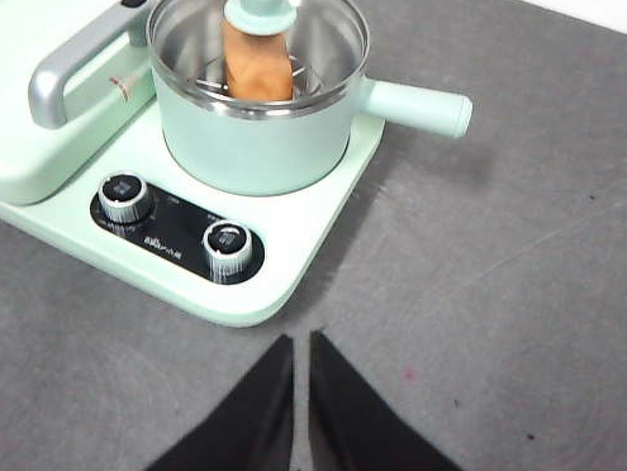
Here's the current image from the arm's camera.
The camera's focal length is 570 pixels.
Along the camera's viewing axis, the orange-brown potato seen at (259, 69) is 40.0 centimeters out.
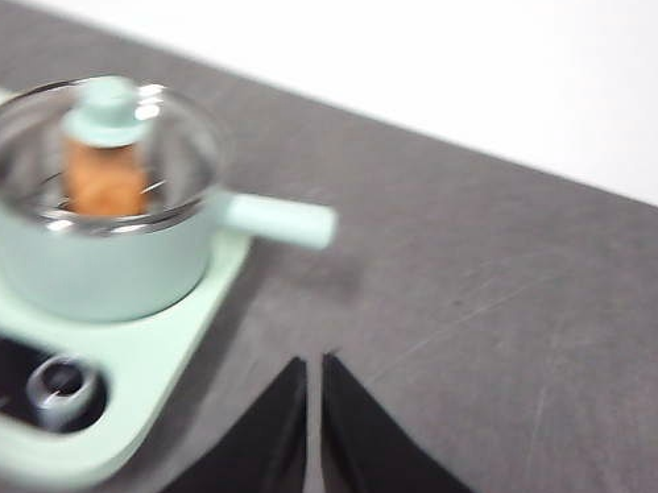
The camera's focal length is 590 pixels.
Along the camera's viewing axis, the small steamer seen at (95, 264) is 35.4 centimeters out.
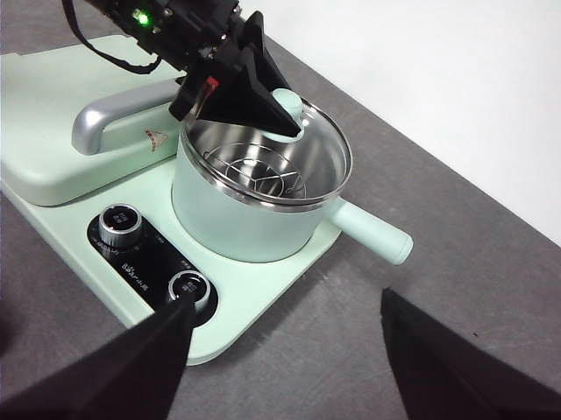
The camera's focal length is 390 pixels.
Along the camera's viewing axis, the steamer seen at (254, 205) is 30.7 centimeters out.
